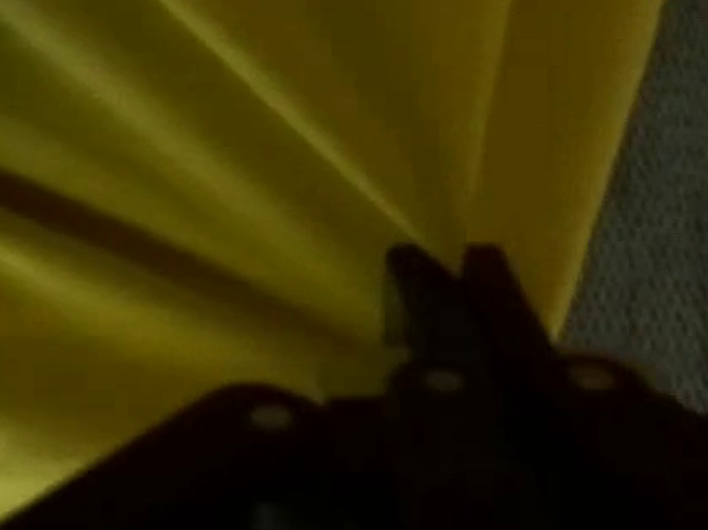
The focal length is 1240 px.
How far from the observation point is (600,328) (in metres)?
0.299

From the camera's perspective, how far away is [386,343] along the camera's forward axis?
6.59 inches

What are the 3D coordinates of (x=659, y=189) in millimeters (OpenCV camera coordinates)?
(72, -18, 303)

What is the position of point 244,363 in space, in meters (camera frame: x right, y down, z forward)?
(-0.017, 0.015, 0.189)

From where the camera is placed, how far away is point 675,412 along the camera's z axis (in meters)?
0.129

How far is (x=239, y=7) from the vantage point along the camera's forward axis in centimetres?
17.1

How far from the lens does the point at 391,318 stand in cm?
16.0

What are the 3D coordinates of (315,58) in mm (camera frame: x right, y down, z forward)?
(-6, -29, 172)

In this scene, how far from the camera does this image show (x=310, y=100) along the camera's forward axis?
0.564ft

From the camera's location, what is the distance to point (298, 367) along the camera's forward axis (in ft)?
0.612

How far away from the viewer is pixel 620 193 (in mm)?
303

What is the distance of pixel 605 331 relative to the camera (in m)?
0.299
